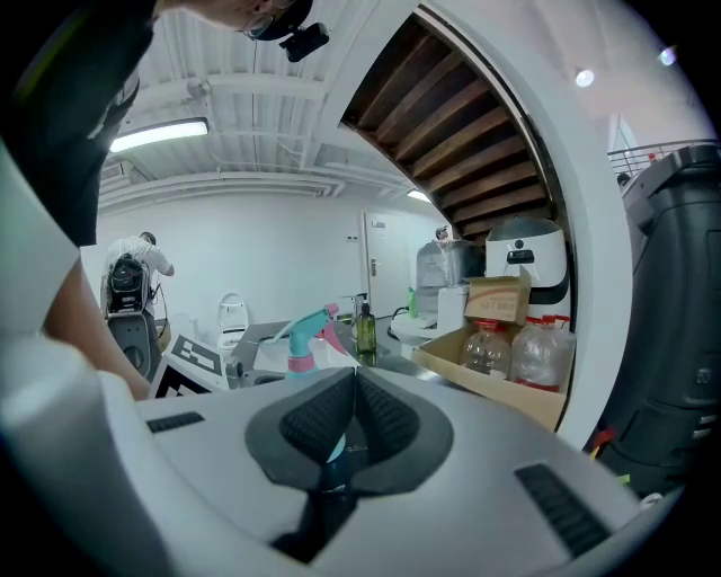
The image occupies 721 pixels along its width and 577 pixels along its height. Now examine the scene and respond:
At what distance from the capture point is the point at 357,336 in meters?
0.517

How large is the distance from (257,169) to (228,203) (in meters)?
0.698

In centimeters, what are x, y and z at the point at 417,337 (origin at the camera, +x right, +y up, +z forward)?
(41.6, -37.5, 116.5)

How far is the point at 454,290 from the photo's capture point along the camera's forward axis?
0.957 m

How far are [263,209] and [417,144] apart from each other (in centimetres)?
228.8

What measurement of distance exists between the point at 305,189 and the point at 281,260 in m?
1.221

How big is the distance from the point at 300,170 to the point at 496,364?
316.7 centimetres

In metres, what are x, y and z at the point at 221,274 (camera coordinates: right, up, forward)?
(-1.988, 0.161, 2.054)

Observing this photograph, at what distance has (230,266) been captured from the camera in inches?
83.15

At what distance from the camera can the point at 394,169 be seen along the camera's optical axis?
246.0 centimetres

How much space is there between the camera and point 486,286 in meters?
0.833

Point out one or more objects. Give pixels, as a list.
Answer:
- bottle (299,345)

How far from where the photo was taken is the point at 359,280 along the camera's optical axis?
9.931ft

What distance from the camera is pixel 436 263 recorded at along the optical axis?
1.486 metres

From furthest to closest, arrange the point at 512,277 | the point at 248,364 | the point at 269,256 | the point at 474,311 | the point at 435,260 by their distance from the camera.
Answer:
the point at 269,256, the point at 435,260, the point at 474,311, the point at 512,277, the point at 248,364

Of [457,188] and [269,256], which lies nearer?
[457,188]

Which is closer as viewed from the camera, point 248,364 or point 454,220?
point 248,364

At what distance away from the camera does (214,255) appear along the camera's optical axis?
6.589ft
